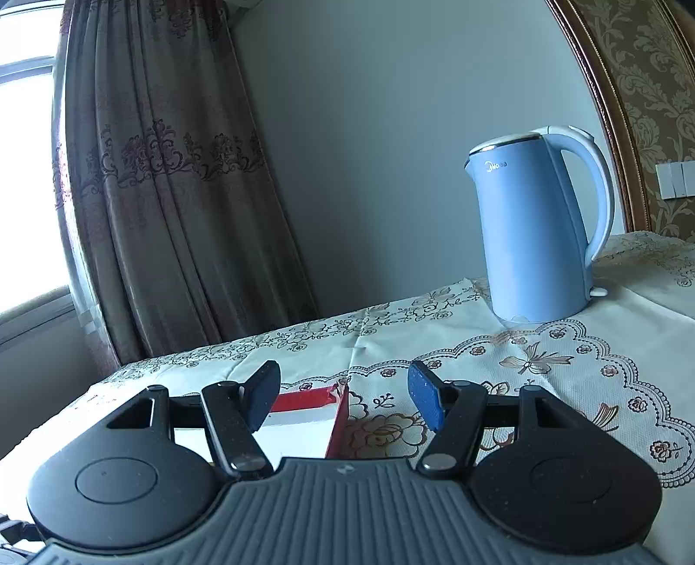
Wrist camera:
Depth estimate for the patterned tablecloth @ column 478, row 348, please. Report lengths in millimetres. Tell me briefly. Depth: 344 millimetres.
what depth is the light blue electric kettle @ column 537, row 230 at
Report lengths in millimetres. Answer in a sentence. I'd say 327 millimetres.
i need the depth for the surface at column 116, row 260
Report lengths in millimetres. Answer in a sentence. It's about 772 millimetres away.
